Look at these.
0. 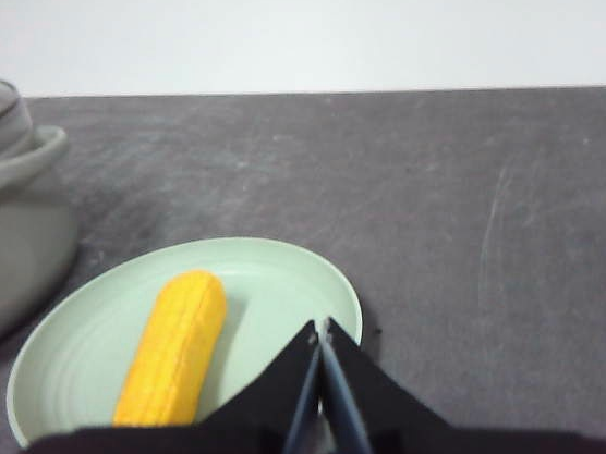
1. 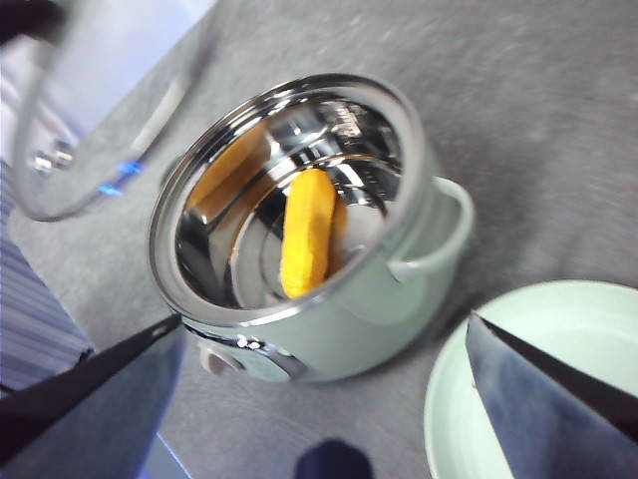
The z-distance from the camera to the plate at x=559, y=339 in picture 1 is 0.33 meters.
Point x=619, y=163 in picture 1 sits 0.38 meters from the camera.
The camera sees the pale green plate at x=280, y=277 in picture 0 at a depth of 0.36 meters.
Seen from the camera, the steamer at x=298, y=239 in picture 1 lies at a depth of 0.37 meters.
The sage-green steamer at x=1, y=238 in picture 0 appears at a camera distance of 0.31 meters.
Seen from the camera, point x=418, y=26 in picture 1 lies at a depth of 0.61 meters.
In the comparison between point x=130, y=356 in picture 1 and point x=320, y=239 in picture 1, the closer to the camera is point x=130, y=356 in picture 1.
